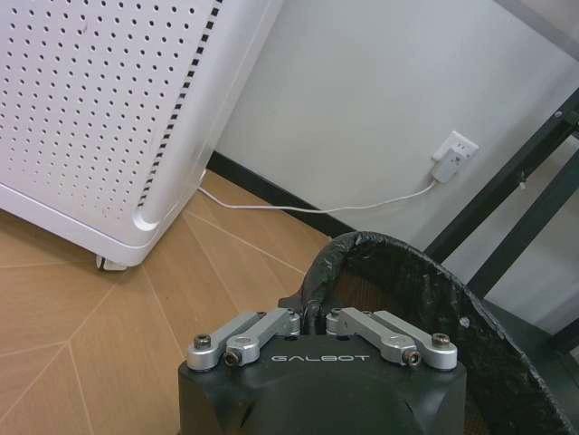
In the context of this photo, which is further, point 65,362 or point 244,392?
point 65,362

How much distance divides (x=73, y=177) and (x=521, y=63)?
0.942 meters

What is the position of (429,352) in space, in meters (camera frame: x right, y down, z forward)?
(0.056, 0.053, 0.144)

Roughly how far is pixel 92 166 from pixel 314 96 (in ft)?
1.953

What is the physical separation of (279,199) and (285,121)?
223mm

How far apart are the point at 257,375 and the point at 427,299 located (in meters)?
0.189

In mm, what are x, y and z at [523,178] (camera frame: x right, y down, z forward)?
(501, -93, 764)

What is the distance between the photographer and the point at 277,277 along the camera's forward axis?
815 millimetres

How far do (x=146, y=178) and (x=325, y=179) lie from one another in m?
0.615

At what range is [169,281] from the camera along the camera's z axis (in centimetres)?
64.8

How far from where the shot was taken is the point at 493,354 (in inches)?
10.40

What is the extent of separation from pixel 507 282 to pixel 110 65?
3.873 ft

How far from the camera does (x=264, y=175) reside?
1023 millimetres

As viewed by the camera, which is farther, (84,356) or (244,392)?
(84,356)

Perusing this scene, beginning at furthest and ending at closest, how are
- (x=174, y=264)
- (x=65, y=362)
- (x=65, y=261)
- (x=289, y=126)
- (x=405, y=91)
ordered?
(x=289, y=126) → (x=405, y=91) → (x=174, y=264) → (x=65, y=261) → (x=65, y=362)

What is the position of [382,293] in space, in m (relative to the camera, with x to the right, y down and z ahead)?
(0.074, 0.058, 0.290)

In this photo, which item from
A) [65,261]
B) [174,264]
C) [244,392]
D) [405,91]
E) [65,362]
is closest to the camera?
[244,392]

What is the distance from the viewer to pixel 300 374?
0.135 m

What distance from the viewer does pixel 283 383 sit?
0.130 metres

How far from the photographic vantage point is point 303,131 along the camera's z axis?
0.951 m

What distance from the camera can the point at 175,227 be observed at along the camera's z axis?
0.766 m

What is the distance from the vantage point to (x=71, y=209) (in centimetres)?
50.2

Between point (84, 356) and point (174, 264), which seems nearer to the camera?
point (84, 356)
